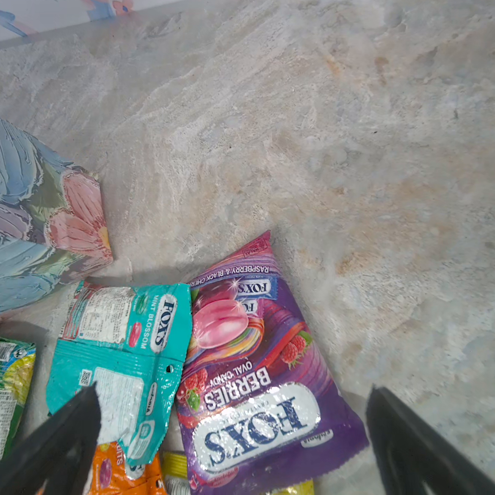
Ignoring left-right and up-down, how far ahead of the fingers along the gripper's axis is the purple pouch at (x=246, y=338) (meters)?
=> 0.100 meters
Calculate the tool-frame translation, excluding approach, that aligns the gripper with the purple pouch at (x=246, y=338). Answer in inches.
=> right: 0.4 inches, down: 2.8 inches
